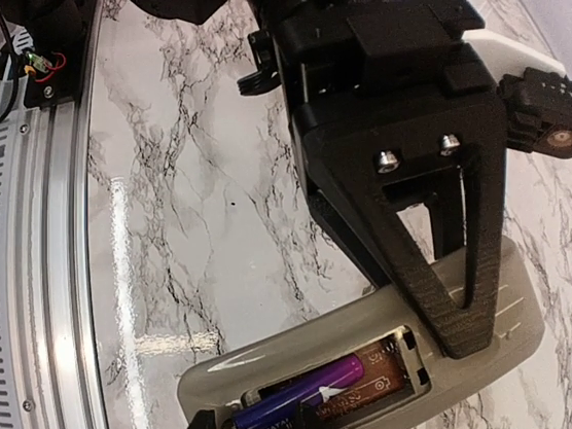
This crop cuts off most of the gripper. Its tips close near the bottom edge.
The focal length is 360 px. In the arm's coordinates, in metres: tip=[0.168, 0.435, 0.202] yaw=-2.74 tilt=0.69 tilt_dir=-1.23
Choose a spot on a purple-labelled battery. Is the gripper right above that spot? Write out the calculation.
Purple-labelled battery: pixel (264, 417)
Where the gripper would land: (253, 420)
Error right in the image ≈ 0.004 m
Error up in the image ≈ 0.002 m
Image right, in the arm's axes = (cos(yaw), sin(yaw)) = (cos(-2.74), sin(-2.74)) = (-0.920, -0.391)
Image up, in the arm's axes = (-sin(yaw), cos(yaw)) = (0.391, -0.920)
Move = error right * image right + error up * image up = 0.004 * (-0.920, -0.391) + 0.002 * (0.391, -0.920) = (-0.003, -0.003) m
Target = tip + move = (0.168, 0.435) + (-0.003, -0.003) = (0.165, 0.432) m
Distance to move = sqrt((-0.003)^2 + (-0.003)^2) = 0.004 m
Lined up (within 0.02 m)? 0.004 < 0.02, so yes
